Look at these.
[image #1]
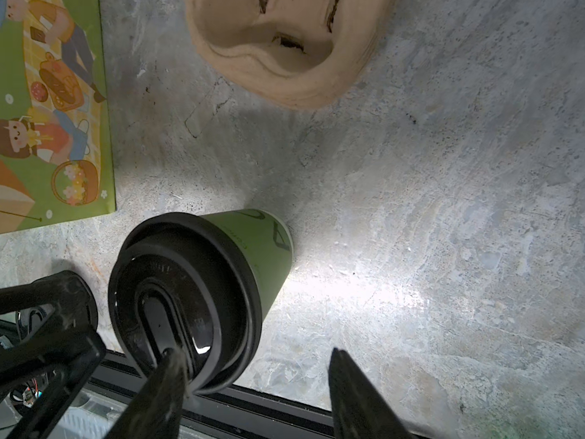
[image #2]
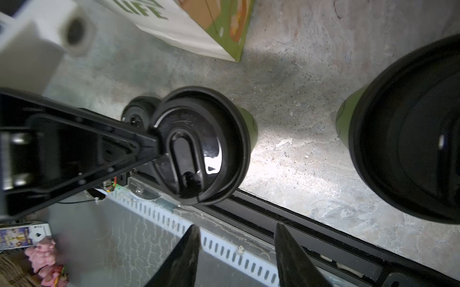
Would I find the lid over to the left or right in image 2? Right
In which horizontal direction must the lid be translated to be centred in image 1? Right
